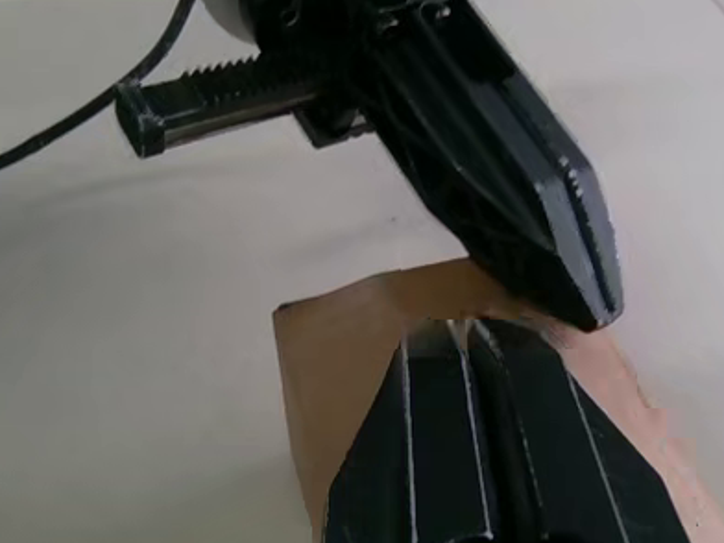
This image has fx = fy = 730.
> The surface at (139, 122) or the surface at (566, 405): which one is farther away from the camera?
the surface at (139, 122)
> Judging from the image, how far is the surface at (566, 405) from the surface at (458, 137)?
88 mm
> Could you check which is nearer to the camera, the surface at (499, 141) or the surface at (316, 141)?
the surface at (499, 141)
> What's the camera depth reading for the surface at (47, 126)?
289 mm
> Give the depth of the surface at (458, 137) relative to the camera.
149 mm
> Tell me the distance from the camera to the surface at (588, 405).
71 mm
